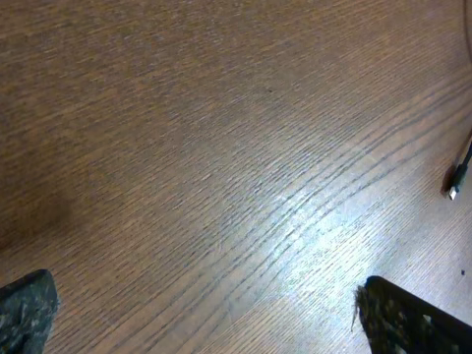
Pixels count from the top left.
> In the left-right direction, how far is the small plug from the fingers? I need it in inches.
7.3 inches right
> Determine the axial distance between the fingertips and the small plug. I need it in inches.
5.7 inches
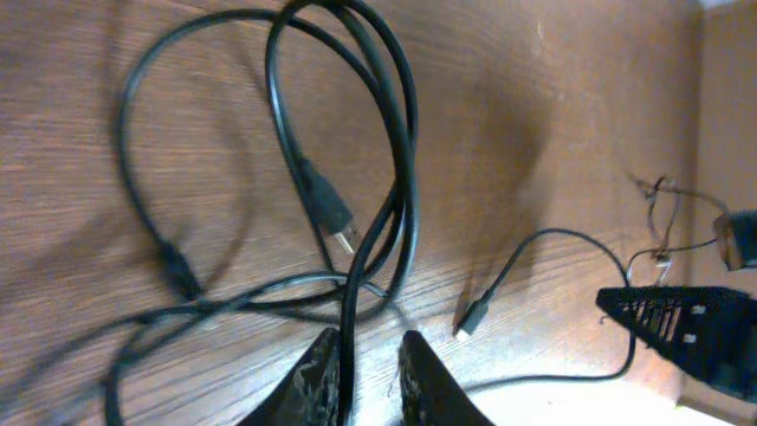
> In the left-right direction, how far is the small plug @ [477, 311] from the fingers? I need it in inches.
2.8 inches right
> Determine the axial distance between the fingertips and the small plug @ [477, 311]. I need it in inches.
5.8 inches
